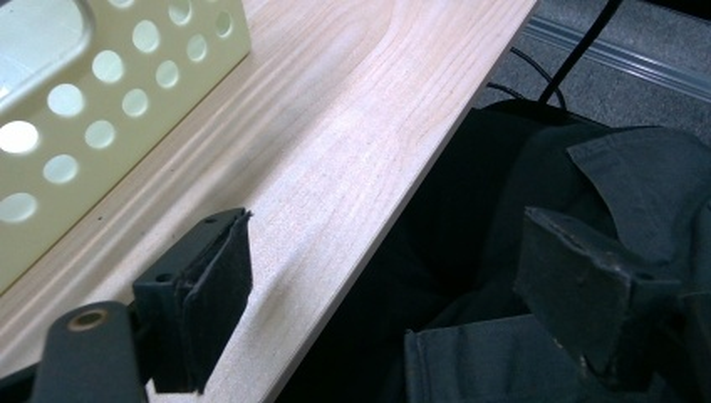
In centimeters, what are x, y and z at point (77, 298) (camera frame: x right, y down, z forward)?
(-8.7, 3.0, 11.3)

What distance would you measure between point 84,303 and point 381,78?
134 mm

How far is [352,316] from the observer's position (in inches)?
8.28

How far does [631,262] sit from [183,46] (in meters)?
0.14

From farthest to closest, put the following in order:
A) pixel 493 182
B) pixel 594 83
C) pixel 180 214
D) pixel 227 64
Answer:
1. pixel 594 83
2. pixel 493 182
3. pixel 227 64
4. pixel 180 214

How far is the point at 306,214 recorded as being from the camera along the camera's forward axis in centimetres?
12.7

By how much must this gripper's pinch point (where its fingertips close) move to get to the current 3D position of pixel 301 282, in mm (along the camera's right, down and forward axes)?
(-27, 18, 2)

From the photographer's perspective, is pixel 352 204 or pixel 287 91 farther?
pixel 287 91

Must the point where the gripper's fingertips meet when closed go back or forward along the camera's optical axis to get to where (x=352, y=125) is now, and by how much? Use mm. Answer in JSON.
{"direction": "forward", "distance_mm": 31}

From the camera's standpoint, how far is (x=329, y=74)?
0.513ft

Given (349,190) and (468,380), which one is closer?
(349,190)

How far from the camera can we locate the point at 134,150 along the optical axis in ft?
0.42

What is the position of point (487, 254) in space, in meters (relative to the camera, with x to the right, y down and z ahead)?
(0.093, 0.037, 0.257)

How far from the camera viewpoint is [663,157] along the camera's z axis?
0.779ft

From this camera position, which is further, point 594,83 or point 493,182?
point 594,83

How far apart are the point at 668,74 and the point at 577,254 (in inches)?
65.07

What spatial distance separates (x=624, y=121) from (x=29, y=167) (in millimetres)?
1457

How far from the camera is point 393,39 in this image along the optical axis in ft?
0.55

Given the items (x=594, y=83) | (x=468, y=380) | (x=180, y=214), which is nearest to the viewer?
(x=180, y=214)

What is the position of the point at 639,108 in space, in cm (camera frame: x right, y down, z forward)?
(93.9, -30.9, 119.4)

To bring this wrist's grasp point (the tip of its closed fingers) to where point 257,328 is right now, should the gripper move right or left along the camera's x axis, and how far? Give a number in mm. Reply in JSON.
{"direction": "left", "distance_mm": 39}

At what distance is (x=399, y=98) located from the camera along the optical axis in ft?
0.49

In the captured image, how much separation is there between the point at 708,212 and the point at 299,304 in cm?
24.6

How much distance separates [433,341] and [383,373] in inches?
1.23

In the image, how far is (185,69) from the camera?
5.19 inches

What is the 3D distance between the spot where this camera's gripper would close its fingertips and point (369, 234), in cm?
1.2

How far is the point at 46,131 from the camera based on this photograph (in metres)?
0.10
